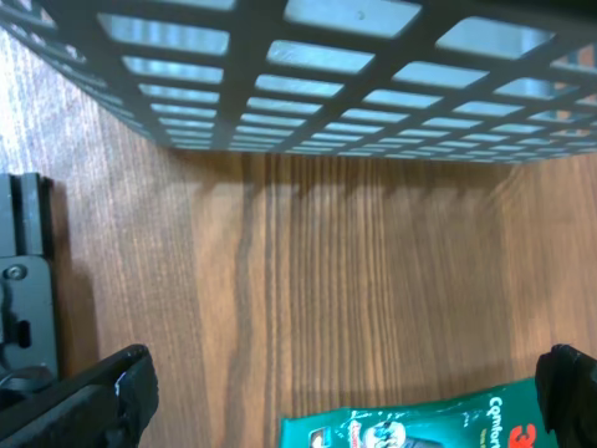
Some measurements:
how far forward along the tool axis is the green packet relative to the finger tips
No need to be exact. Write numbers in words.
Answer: Seventeen centimetres
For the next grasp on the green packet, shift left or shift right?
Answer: Right
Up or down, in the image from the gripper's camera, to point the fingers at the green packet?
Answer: Down
